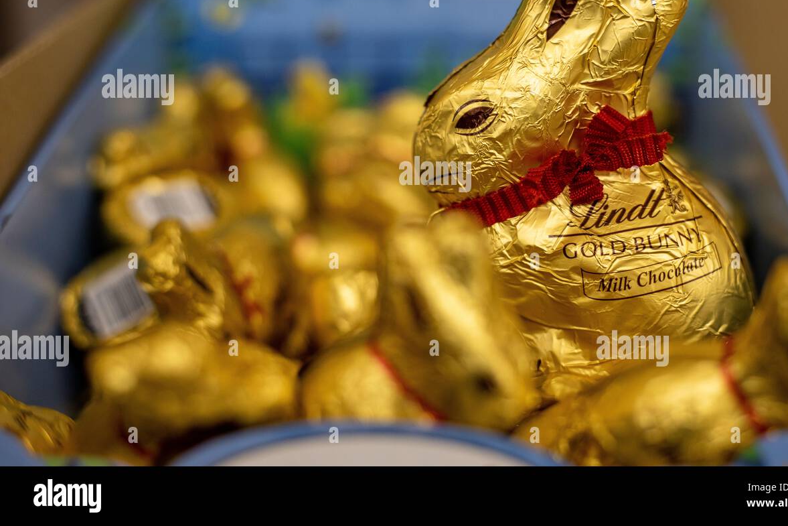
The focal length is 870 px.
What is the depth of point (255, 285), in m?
0.259
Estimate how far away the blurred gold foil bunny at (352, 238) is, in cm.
32.6
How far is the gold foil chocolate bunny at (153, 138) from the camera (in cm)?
36.0
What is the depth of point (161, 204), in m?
0.322
